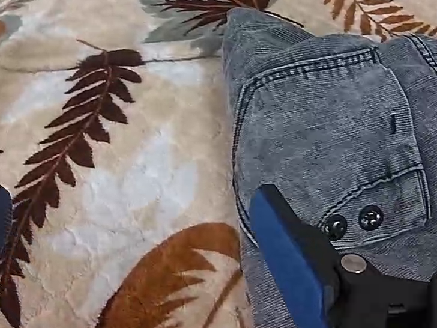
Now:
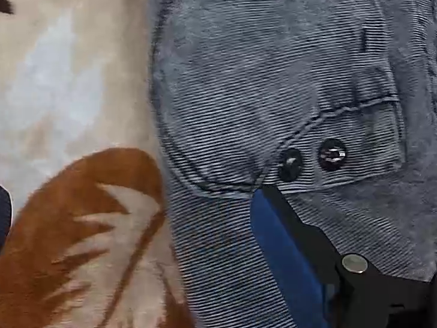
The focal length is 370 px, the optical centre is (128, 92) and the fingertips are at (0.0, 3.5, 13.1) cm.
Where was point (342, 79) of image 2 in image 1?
[376, 158]
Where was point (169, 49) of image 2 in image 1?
[244, 148]
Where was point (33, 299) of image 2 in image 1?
out of view
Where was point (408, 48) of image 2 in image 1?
[434, 123]
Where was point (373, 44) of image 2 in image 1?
[401, 126]
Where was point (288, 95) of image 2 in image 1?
[331, 174]
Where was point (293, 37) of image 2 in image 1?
[334, 131]
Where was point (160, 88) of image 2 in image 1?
[238, 176]
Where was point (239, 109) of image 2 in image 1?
[293, 188]
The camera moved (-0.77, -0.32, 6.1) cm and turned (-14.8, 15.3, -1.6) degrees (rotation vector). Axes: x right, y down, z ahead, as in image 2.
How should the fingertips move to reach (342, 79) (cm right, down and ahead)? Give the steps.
In image 1: (376, 158)
Lens distortion: too large to triangulate
Depth ≈ 14.3 cm
Right of the camera ≈ 9.4 cm
Down from the camera ≈ -0.6 cm
Offset = (right, down, depth) − fingertips = (9.4, -0.6, 14.3) − (0.0, 3.5, 13.1) = (9.4, -4.1, 1.2) cm
Between the fingers? no
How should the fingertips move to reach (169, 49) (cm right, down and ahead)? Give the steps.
In image 1: (244, 148)
Lens distortion: too large to triangulate
Depth ≈ 15.6 cm
Right of the camera = (x − centre x) × depth / focal length = (169 − 128) × 15.6 / 370 = 1.7 cm
Down from the camera = (y − centre y) × depth / focal length = (49 − 92) × 15.6 / 370 = -1.8 cm
Offset = (right, down, depth) − fingertips = (1.7, -1.8, 15.6) − (0.0, 3.5, 13.1) = (1.7, -5.3, 2.5) cm
Between the fingers? no
